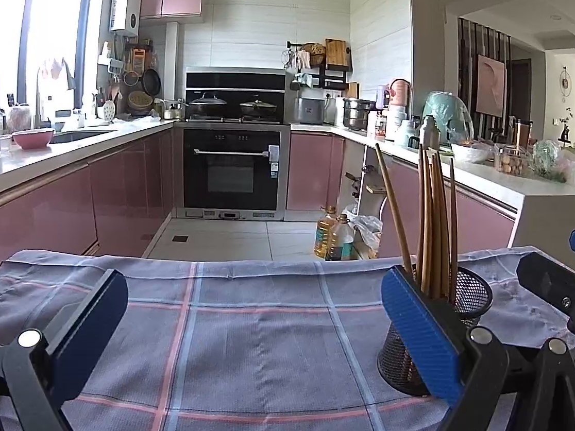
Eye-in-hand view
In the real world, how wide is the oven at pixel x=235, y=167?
0.82 meters
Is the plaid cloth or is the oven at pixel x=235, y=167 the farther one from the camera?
the oven
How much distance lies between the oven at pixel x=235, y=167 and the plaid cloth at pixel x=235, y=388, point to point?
2.28 meters
